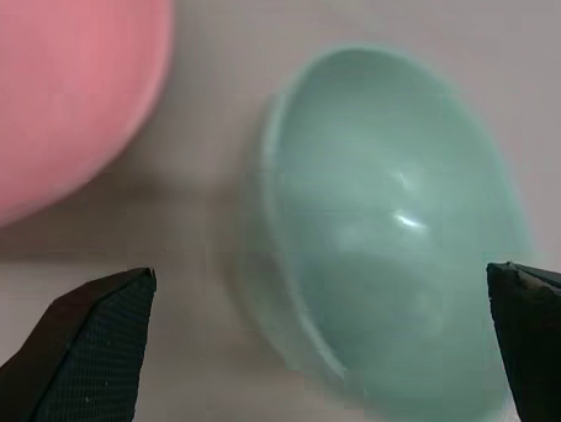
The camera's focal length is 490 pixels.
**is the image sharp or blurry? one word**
blurry

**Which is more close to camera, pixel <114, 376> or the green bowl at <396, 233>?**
Pixel <114, 376> is the nearer one.

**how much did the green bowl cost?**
Can't tell the price of the green bowl from a photo.

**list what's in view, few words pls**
pink bowl, green bowl, two dark gripper fingers

